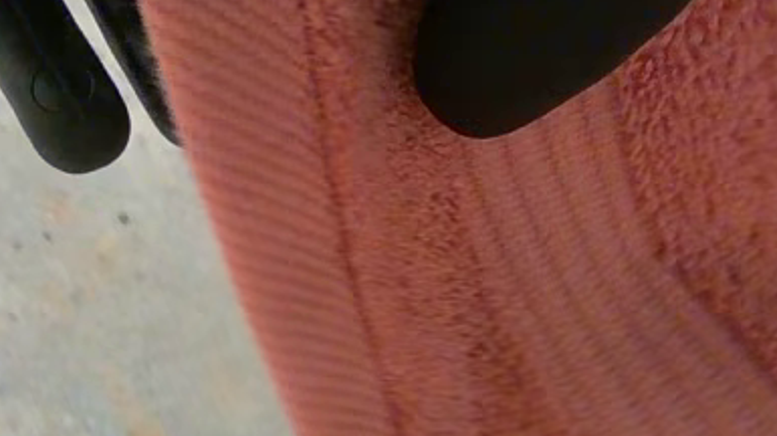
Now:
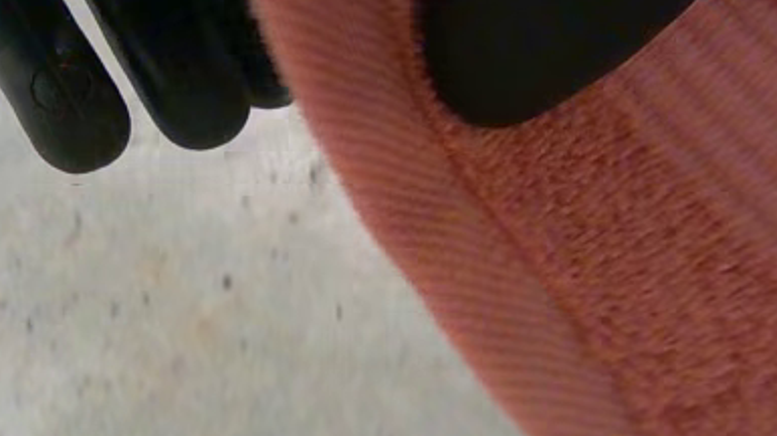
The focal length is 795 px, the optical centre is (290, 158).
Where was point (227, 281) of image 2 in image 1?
[124, 218]
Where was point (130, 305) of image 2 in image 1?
[32, 241]
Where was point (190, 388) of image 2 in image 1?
[90, 317]
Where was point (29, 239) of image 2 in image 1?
out of view
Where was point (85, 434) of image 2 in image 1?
out of view
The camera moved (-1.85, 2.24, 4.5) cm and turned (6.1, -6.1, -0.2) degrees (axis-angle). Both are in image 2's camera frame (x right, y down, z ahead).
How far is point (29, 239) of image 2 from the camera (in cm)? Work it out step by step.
Match in image 1: out of view, so can't triangulate
Depth ≈ 63.8 cm
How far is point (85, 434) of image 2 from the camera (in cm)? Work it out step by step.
Match in image 1: out of view, so can't triangulate
Depth ≈ 53.2 cm
